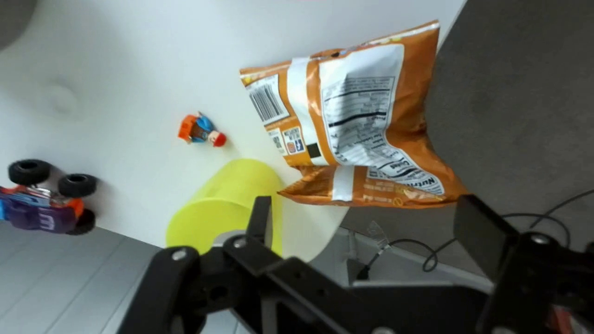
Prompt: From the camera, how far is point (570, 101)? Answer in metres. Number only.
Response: 0.954

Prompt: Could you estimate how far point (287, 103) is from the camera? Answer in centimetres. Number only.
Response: 22.4

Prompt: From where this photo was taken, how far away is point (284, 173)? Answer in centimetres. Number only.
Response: 28.4

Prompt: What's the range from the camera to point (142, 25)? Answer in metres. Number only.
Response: 0.243

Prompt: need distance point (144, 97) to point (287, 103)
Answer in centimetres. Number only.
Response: 12.1

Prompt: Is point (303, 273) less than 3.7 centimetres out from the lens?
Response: no

